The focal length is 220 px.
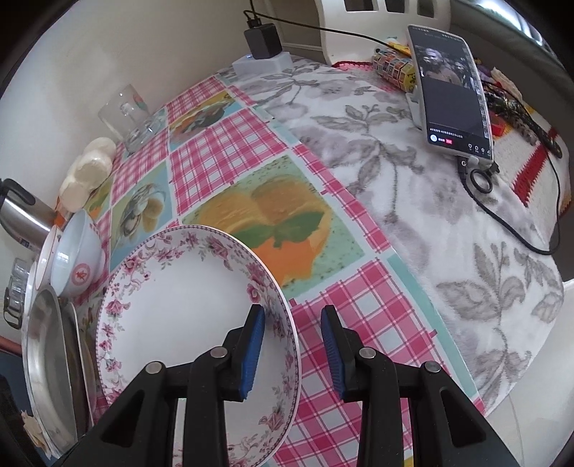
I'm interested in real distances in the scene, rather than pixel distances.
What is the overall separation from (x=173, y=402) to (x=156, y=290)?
0.12 m

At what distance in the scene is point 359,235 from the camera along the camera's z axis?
0.14m

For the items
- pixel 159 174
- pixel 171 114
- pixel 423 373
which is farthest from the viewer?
pixel 171 114

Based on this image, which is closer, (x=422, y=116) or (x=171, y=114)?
(x=422, y=116)

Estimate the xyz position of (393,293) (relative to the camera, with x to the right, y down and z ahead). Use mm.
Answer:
(61, 24, 121)

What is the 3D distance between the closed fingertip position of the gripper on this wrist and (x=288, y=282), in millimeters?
21

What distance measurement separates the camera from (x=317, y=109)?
0.681 feet

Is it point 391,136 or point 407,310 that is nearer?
point 407,310

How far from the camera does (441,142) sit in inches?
5.38

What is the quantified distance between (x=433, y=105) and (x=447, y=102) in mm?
17

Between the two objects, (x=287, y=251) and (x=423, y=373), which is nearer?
(x=423, y=373)

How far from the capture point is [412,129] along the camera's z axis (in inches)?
6.51

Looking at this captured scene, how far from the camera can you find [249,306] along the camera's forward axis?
135mm

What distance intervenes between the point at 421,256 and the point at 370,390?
99 millimetres

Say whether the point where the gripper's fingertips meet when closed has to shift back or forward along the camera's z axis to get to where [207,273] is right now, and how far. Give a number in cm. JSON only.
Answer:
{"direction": "forward", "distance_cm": 2.1}

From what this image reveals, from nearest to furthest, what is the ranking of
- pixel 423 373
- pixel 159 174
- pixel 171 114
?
pixel 423 373
pixel 159 174
pixel 171 114

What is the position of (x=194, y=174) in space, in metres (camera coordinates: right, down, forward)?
(-0.104, -0.085, 0.210)

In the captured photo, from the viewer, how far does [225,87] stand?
297 millimetres

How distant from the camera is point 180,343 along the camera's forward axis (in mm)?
138

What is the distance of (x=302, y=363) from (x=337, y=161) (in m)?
0.15

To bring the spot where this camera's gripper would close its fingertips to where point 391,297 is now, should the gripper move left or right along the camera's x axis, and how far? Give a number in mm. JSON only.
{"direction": "right", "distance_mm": 59}

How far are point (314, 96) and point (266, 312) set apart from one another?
25.2 cm

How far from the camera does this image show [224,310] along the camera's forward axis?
140mm

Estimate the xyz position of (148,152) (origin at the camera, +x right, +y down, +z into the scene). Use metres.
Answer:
(-0.227, -0.160, 0.270)

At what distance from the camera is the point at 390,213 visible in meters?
0.14

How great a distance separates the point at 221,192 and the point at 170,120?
27.3cm

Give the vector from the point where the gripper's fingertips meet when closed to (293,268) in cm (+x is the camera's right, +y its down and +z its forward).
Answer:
(0.1, -2.6, 1.4)
